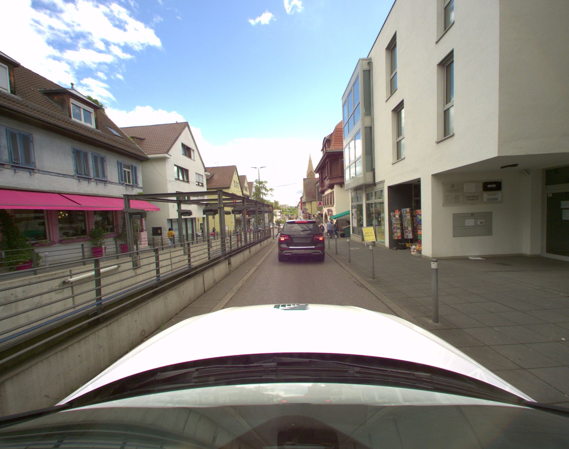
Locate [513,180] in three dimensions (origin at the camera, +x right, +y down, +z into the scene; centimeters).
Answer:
(782, -148, 713)

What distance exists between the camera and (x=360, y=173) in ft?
40.5

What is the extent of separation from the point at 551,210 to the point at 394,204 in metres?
5.00

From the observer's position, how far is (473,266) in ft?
19.8

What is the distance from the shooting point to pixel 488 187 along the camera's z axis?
23.1 ft

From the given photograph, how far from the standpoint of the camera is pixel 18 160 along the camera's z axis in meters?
9.72

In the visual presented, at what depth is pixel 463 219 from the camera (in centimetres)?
722

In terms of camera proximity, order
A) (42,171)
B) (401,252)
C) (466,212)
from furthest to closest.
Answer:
(42,171) → (401,252) → (466,212)

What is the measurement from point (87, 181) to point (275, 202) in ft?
58.7

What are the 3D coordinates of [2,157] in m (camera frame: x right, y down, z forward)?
(-11.84, -2.80, 9.18)

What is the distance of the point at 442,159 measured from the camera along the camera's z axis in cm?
662

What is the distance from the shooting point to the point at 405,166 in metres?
8.76

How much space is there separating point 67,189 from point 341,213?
19.8m

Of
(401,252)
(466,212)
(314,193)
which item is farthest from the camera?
(314,193)

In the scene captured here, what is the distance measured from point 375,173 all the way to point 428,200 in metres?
4.82

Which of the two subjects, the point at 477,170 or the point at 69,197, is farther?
the point at 69,197

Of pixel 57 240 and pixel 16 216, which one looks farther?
pixel 57 240

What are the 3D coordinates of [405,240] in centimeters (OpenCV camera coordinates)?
(602, 77, 1052)

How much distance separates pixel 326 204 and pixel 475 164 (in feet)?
77.4

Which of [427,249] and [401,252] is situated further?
[401,252]

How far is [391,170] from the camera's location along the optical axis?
32.7ft

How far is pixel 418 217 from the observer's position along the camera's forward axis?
8.20 m

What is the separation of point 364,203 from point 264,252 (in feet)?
23.8
